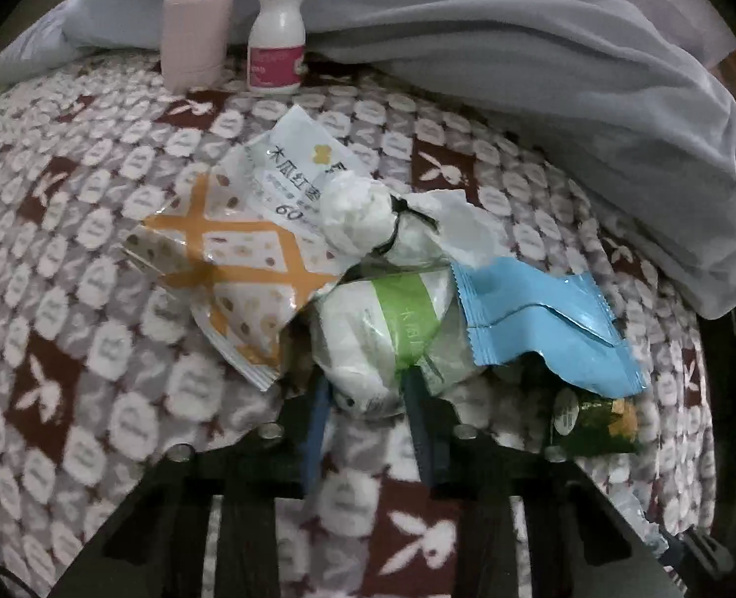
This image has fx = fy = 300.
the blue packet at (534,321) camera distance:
4.0 inches
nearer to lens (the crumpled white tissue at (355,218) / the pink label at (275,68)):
the crumpled white tissue
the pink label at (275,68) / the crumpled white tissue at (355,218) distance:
7.3 inches
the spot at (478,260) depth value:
4.8 inches
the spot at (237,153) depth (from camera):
4.7 inches
